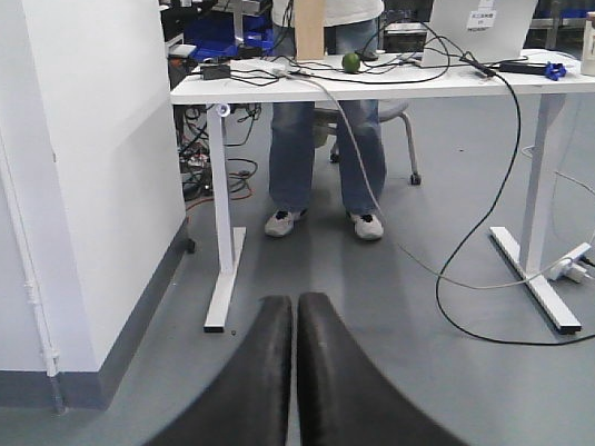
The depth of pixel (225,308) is 175.8 centimetres.
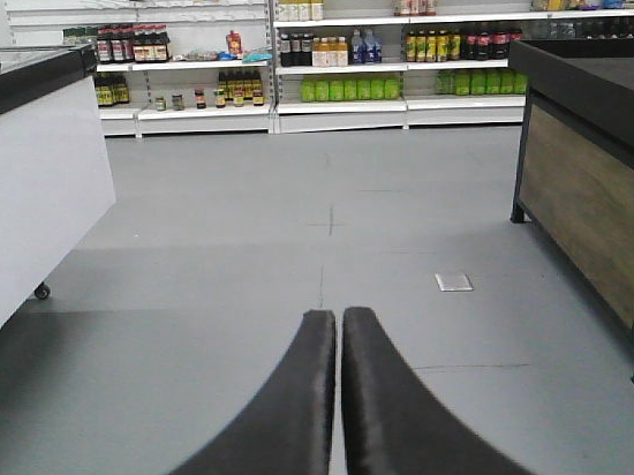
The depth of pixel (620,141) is 147.2 centimetres.
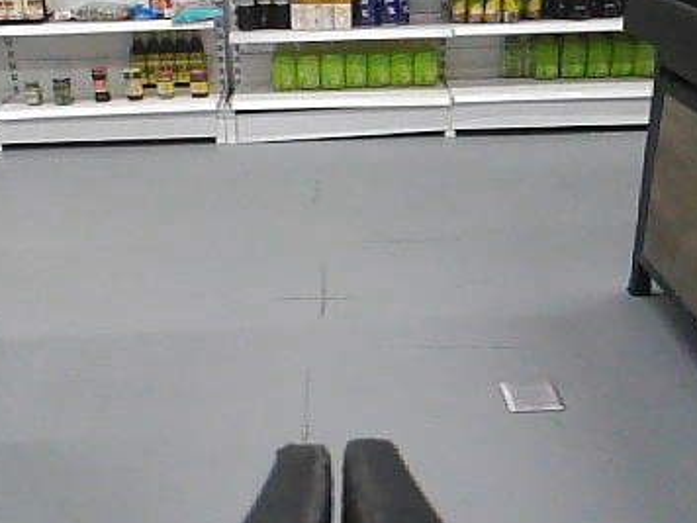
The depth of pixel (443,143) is 377.5 centimetres.
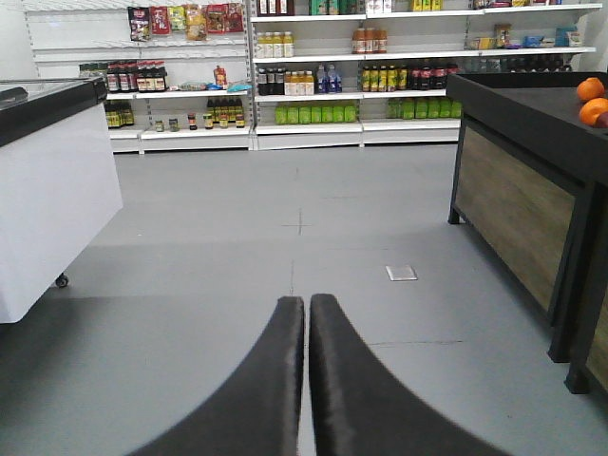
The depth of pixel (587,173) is 113.4 centimetres.
